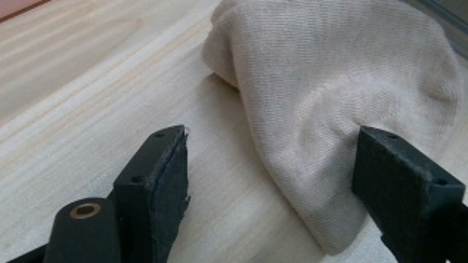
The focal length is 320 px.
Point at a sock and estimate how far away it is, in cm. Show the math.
Position in the image: (329, 79)
Edge pixels: (256, 144), (430, 18)
Size in the image = √((430 - 256)² + (144 - 18)²) = 215 px
Real size ≈ 6.8 cm
Distance from the camera = focal length × real size / size in the image = 320 × 6.8 / 215 = 10.1 cm
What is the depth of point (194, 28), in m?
0.143
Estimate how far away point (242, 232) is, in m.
0.106
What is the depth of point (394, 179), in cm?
7.5
